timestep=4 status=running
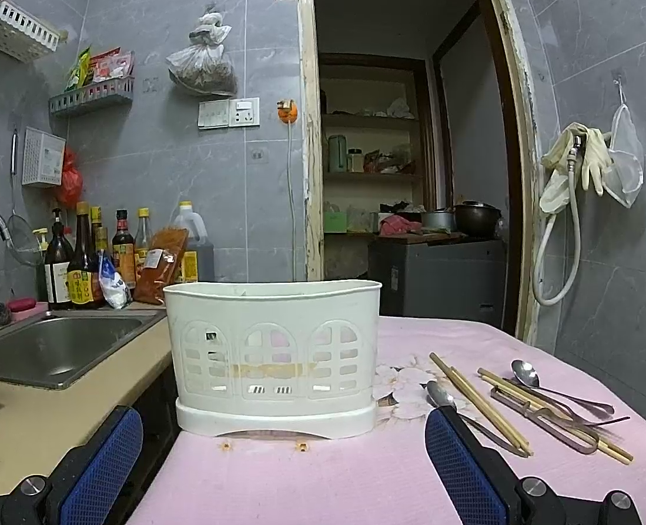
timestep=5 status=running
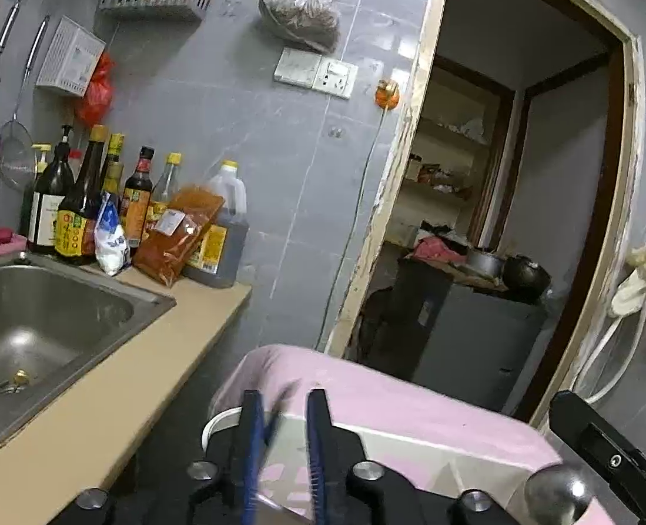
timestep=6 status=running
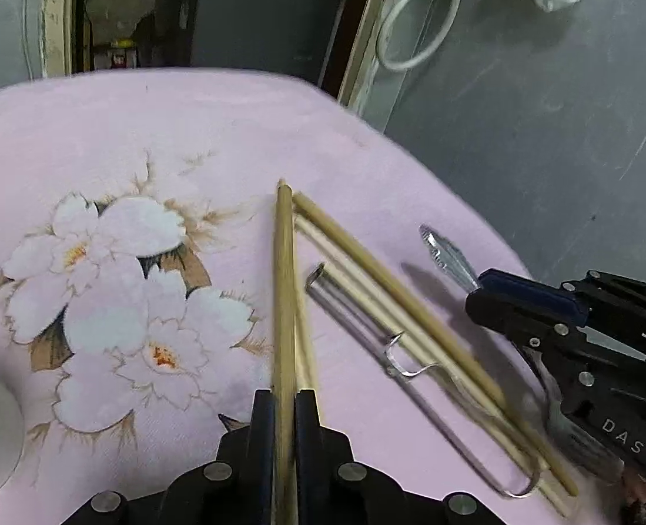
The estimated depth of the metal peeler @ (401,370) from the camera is 15.5 centimetres.
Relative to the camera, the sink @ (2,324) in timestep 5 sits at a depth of 44.1 centimetres.
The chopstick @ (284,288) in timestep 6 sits 15.8 centimetres from the camera.
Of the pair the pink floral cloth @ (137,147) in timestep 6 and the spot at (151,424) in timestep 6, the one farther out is the pink floral cloth @ (137,147) in timestep 6.
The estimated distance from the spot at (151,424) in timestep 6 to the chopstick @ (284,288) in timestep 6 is 8.0 centimetres.
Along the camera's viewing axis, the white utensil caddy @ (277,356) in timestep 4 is 27.4 centimetres out.
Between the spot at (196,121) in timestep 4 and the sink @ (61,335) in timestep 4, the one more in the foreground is the sink @ (61,335) in timestep 4.
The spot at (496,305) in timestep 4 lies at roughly 144.9 centimetres from the camera.
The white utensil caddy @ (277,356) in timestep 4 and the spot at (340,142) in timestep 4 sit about 215.7 centimetres from each other.
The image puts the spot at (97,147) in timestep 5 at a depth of 55.2 centimetres.
